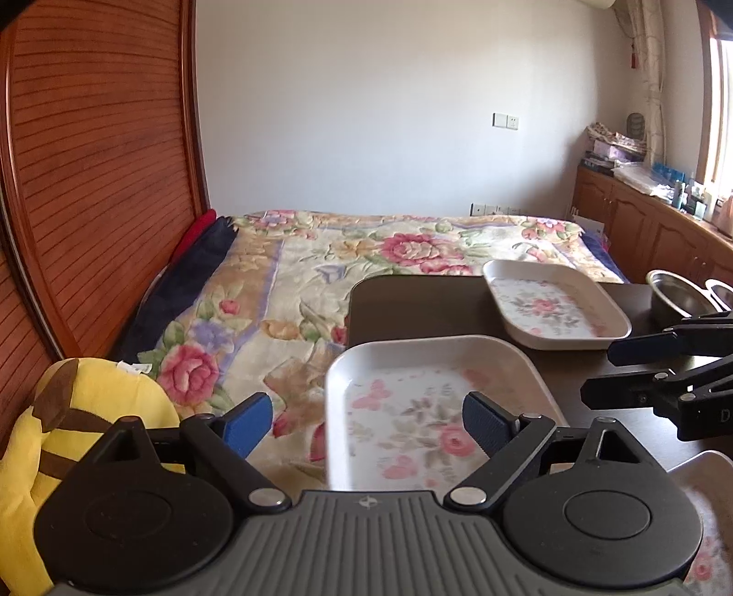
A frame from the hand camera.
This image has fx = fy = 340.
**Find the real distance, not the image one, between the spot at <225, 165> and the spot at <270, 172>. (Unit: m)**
~0.30 metres

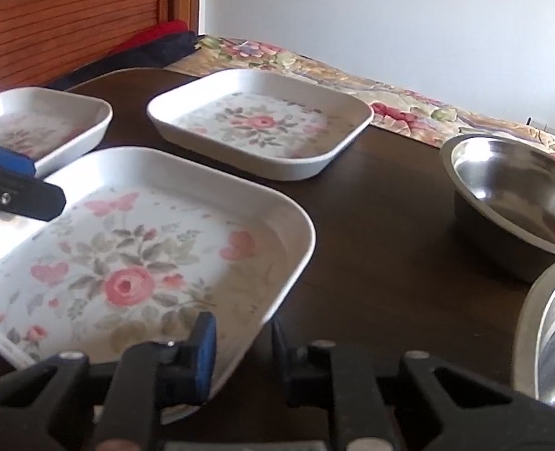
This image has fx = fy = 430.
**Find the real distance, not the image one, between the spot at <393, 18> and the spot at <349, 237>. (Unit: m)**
~1.89 metres

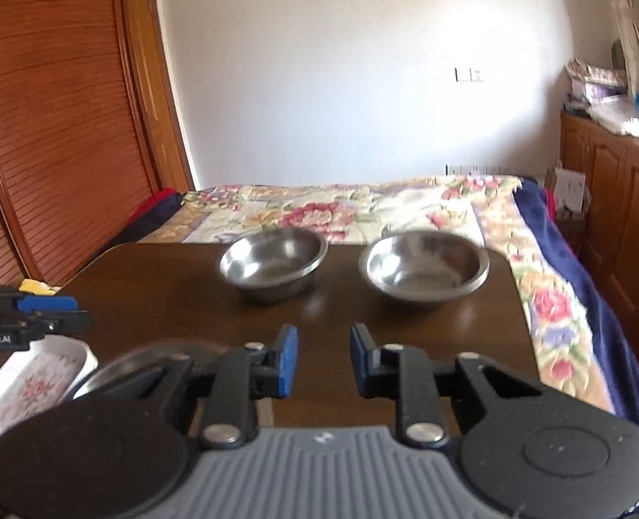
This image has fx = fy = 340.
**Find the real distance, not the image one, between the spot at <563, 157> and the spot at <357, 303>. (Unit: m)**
~2.01 metres

